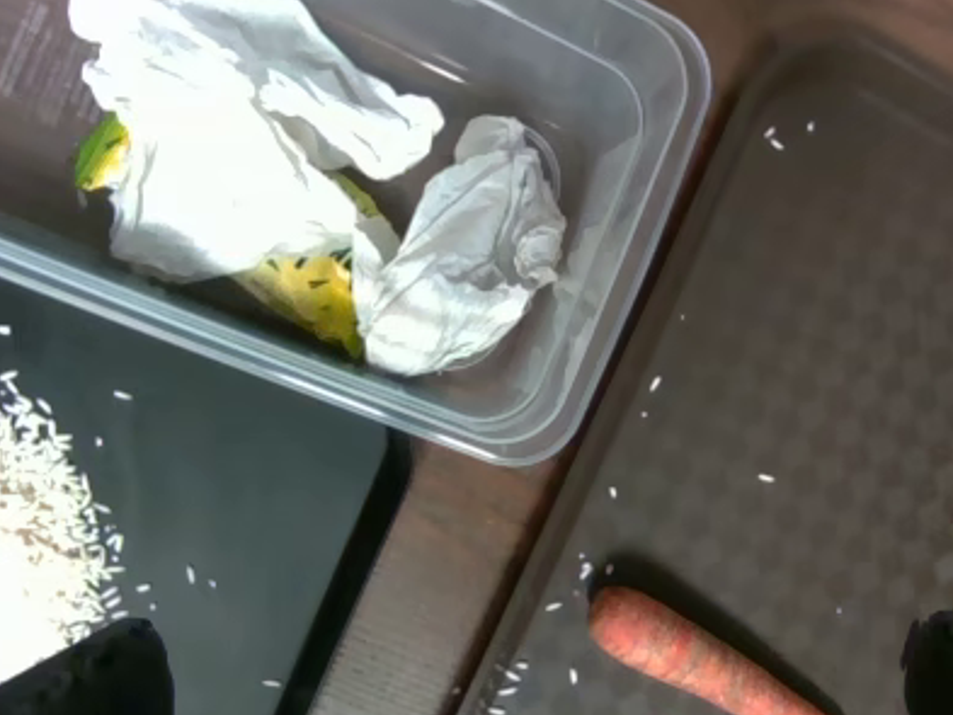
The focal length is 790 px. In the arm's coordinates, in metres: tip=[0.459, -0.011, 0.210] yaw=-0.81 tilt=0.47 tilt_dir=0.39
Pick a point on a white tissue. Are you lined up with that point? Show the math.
White tissue: at (442, 296)
Going straight down, the gripper lands at: (430, 452)
Error right in the image ≈ 0.001 m
Error up in the image ≈ 0.057 m
Image right, in the arm's axes = (cos(yaw), sin(yaw)) = (cos(-0.81), sin(-0.81)) = (0.689, -0.724)
Image up, in the arm's axes = (-sin(yaw), cos(yaw)) = (0.724, 0.689)
Move = error right × image right + error up × image up = 0.001 × (0.689, -0.724) + 0.057 × (0.724, 0.689) = (0.042, 0.039) m
Goal = tip + move = (0.459, -0.011) + (0.042, 0.039) = (0.501, 0.028) m
Distance to move = √(0.042² + 0.039²) = 0.057 m
Lined up (within 0.02 m)? 0.057 ≥ 0.02, so no
